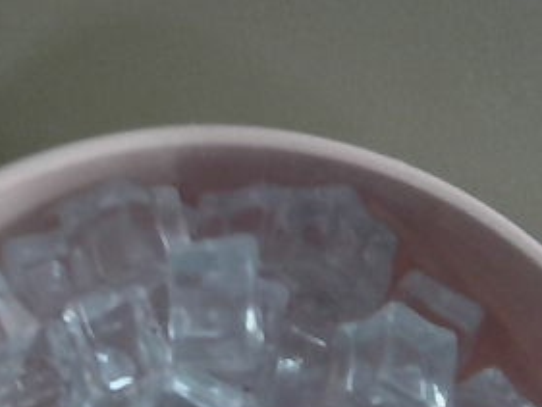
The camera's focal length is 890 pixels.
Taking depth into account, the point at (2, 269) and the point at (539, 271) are 0.12 m apart.
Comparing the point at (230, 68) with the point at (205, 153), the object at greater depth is the point at (230, 68).
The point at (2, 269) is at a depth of 0.21 m.
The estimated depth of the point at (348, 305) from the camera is 0.21 m.
